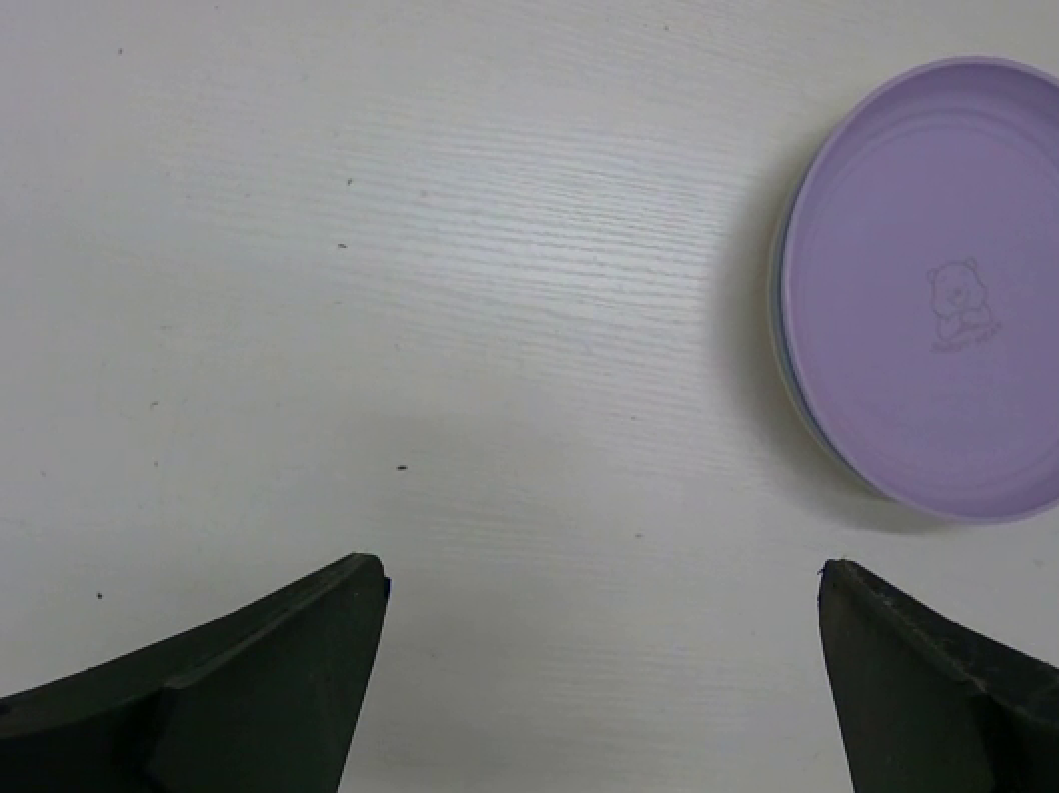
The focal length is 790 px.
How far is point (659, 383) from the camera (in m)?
0.36
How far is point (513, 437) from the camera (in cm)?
35.0
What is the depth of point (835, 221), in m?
0.34
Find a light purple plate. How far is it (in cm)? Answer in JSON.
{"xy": [975, 275], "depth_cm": 36.2}
